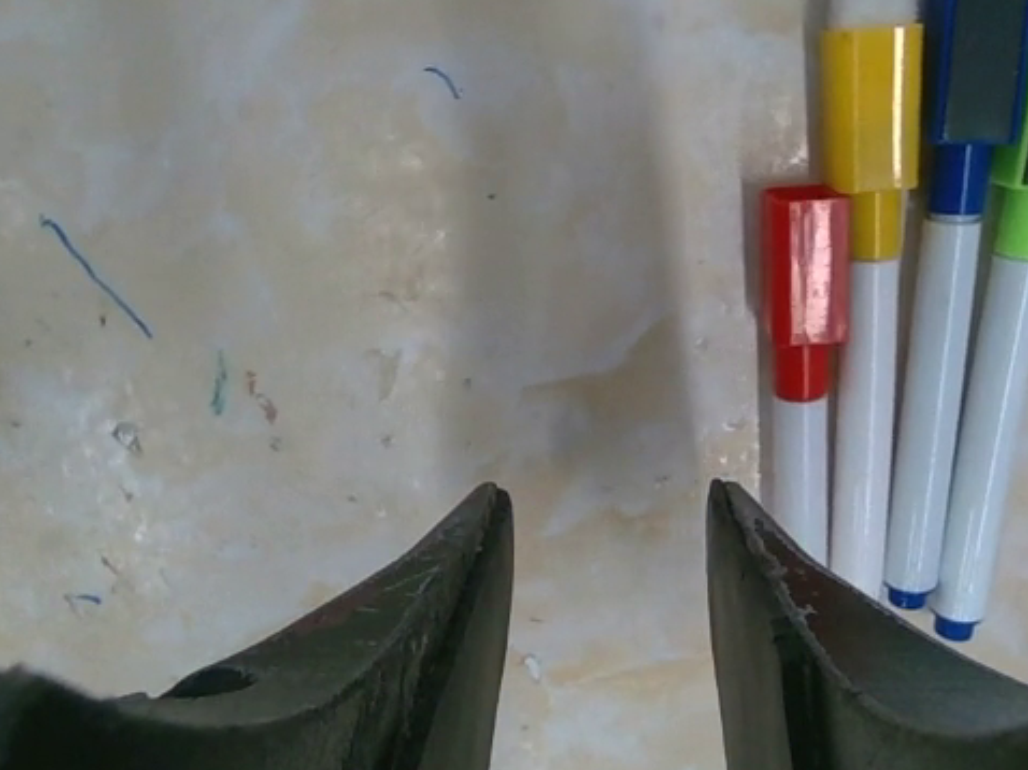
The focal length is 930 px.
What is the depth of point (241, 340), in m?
0.156
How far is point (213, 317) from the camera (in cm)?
15.5
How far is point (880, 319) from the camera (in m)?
0.152
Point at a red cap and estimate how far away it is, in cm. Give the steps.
Pixel: (803, 207)
Endpoints: (805, 186), (805, 398)
Apparent size = 398 − 186 = 212 px
Physical size ≈ 3.5 cm
Depth = focal length × physical size ÷ apparent size = 930 × 3.5 ÷ 212 = 15.4 cm
